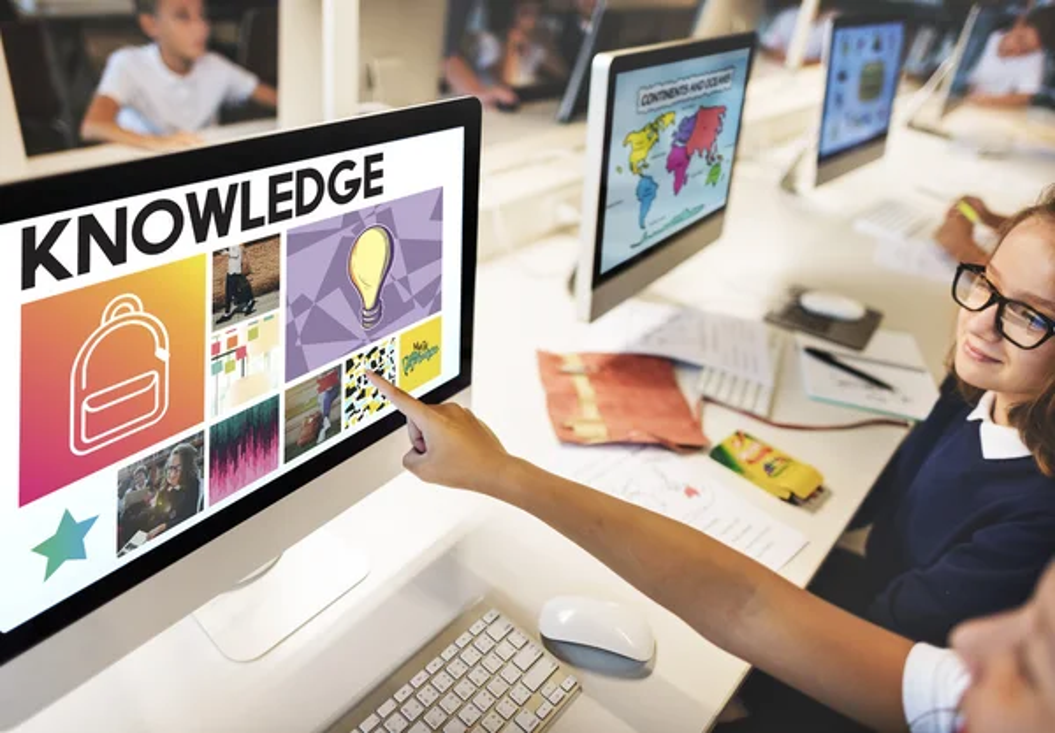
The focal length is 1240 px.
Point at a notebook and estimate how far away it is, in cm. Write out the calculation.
Position in the image: (878, 364)
Opposite edges: (800, 364), (936, 385)
Apparent span = sqrt((936 - 800)^2 + (385 - 364)^2) = 138 px
Actual span: about 18.5 cm
Depth = focal length * actual span / apparent span = 1240 * 18.5 / 138 = 166.2 cm
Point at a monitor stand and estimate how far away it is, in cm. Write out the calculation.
Position in the image: (282, 596)
Opposite edges: (211, 640), (356, 551)
Apparent span = sqrt((356 - 211)^2 + (640 - 551)^2) = 170 px
Actual span: about 16.9 cm
Depth = focal length * actual span / apparent span = 1240 * 16.9 / 170 = 123.3 cm
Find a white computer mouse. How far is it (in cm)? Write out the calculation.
Position in the image: (598, 626)
Opposite edges: (542, 610), (654, 642)
Apparent span = sqrt((654 - 542)^2 + (642 - 610)^2) = 116 px
Actual span: about 11.5 cm
Depth = focal length * actual span / apparent span = 1240 * 11.5 / 116 = 122.9 cm
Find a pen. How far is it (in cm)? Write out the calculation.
Position in the image: (846, 368)
Opposite edges: (806, 347), (892, 391)
Apparent span = sqrt((892 - 806)^2 + (391 - 347)^2) = 97 px
Actual span: about 13.5 cm
Depth = focal length * actual span / apparent span = 1240 * 13.5 / 97 = 172.6 cm
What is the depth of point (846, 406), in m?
1.625
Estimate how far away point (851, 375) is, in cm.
169.1
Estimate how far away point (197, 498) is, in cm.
108.5
